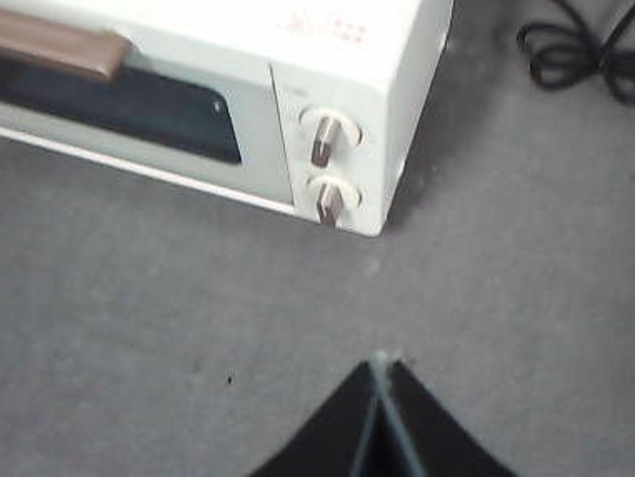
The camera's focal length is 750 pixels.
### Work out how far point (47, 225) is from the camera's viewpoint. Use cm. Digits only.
57.2

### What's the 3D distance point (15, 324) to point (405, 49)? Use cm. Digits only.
33.2

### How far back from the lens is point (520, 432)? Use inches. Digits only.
19.5

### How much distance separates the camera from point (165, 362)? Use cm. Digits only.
52.4

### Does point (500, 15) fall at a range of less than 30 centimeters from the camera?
nope

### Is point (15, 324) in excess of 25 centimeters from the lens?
yep

